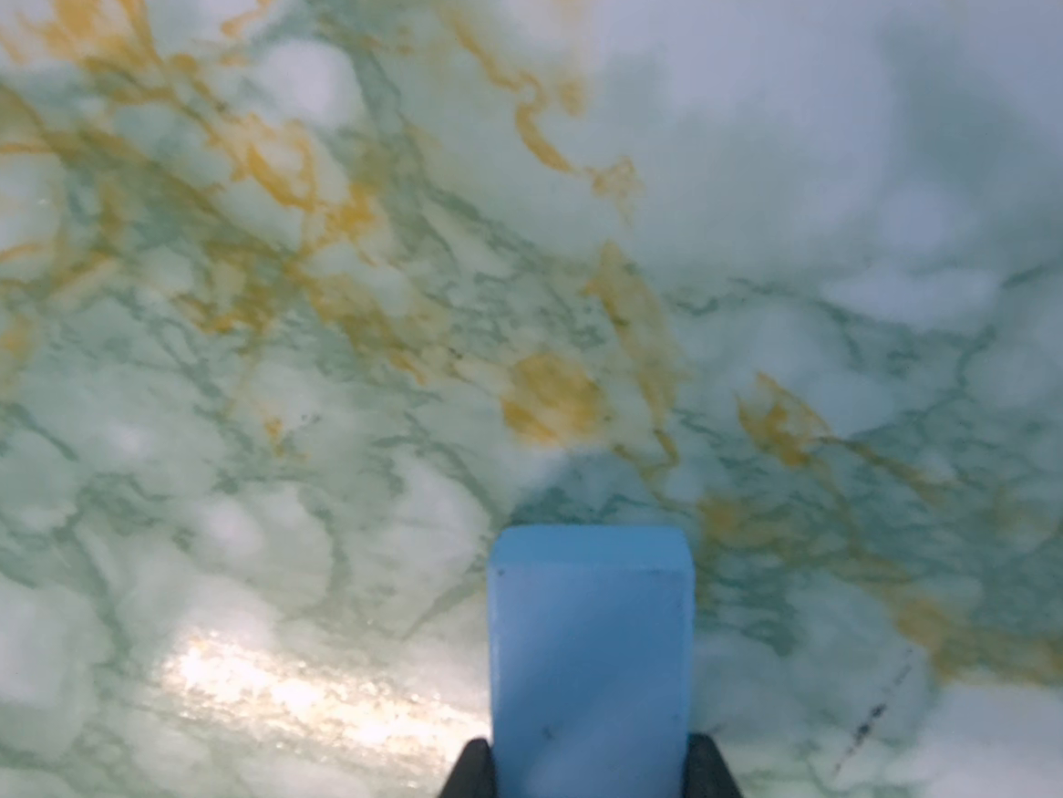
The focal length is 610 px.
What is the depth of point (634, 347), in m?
0.093
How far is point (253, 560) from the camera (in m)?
0.103
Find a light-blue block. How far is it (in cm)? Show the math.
Location: (589, 590)
Endpoints: (492, 738), (686, 741)
Size in pixels = sqrt((686 - 492)^2 + (741 - 738)^2) = 194 px
Real size ≈ 2.7 cm
Distance = focal length * real size / size in pixels = 610 * 2.7 / 194 = 8.5 cm
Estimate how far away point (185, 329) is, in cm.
9.7
